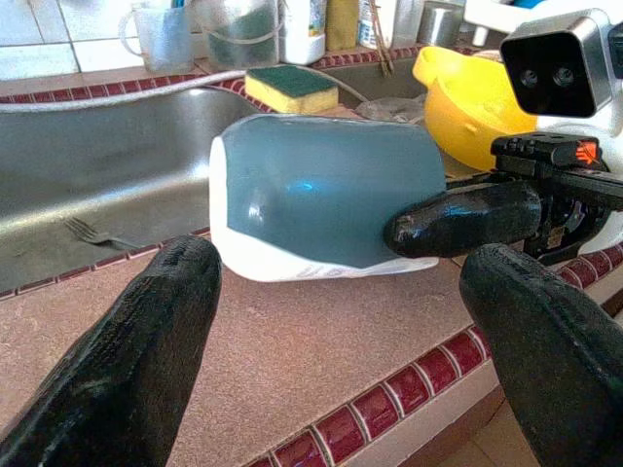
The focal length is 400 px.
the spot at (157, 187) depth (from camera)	56.1 cm
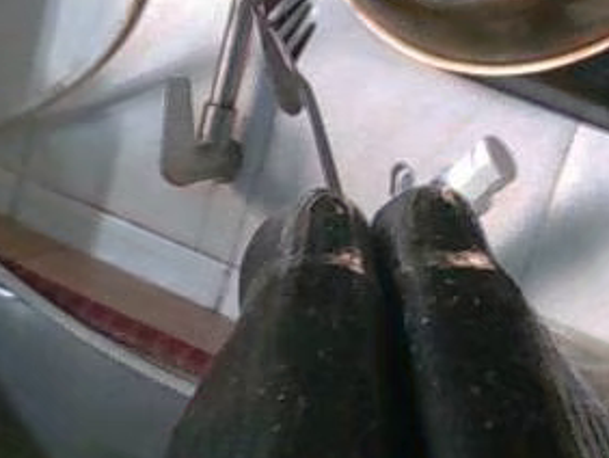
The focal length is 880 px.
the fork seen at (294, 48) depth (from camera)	57.2 cm
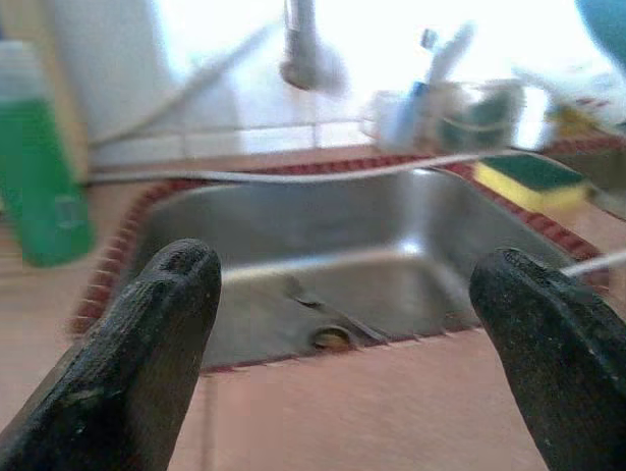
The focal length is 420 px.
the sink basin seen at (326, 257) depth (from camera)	59.8 cm
